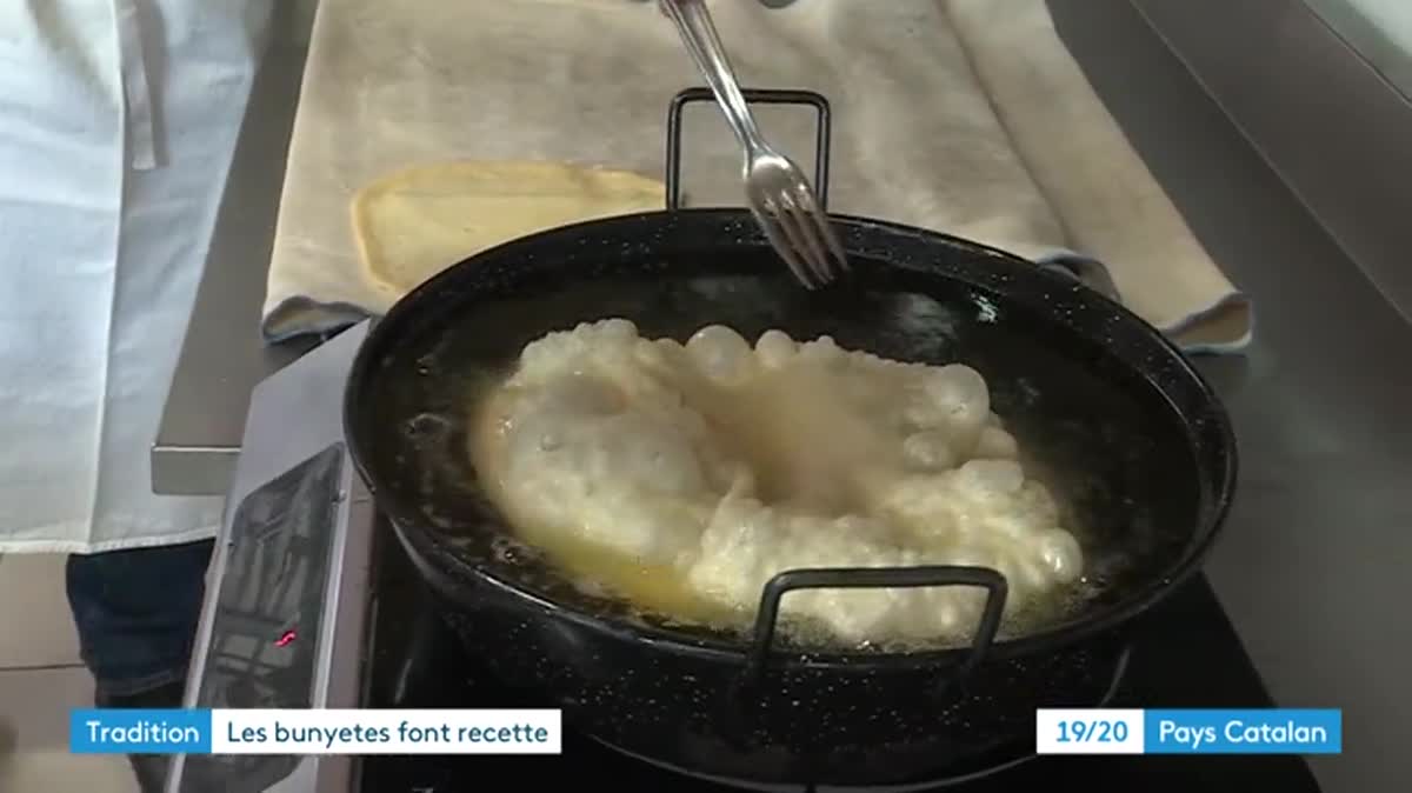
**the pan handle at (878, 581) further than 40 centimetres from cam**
Yes

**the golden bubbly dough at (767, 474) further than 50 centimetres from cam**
Yes

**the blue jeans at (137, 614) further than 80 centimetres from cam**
Yes

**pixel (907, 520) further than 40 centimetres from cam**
Yes

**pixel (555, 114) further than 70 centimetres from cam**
Yes

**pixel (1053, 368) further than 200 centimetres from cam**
No

